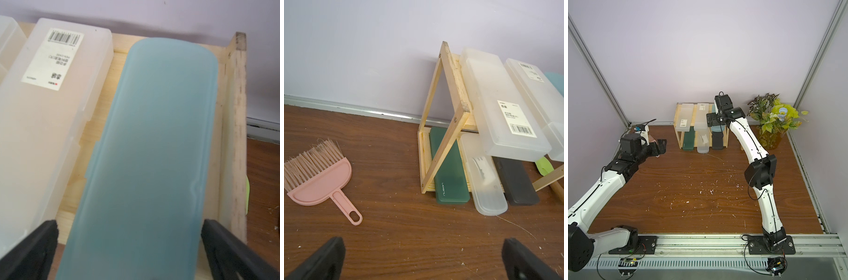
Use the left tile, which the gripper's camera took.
how far is the frosted rectangular case @ x=28, y=126 off the gripper centerline, left or right?
A. left: 76 millimeters
B. right: 76 millimeters
=> A.
What forward distance along the approach axis separates the fingertips from the frosted rectangular case @ x=28, y=126?
A. 17 millimeters
B. 30 millimeters
C. 51 millimeters
D. 10 millimeters
=> C.
Should the gripper go up or down in the onboard camera view so it's aimed squarely at the frosted rectangular case @ x=28, y=126?
A. down
B. up
=> B.
